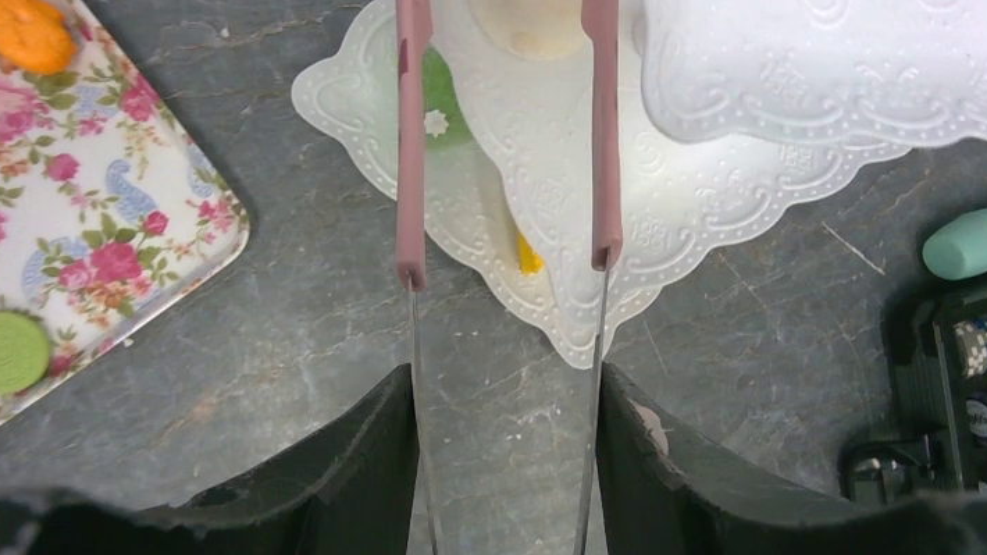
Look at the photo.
**Question:** With the camera's leftward direction counted as positive, is the sideways correction the gripper needs to line up with the mint-green tube seen at (982, 239) positive or negative?
**Answer:** negative

**Question:** Should a hand pushing the mint-green tube seen at (982, 239) toward the gripper rest on its left side, camera's view?
**Answer:** no

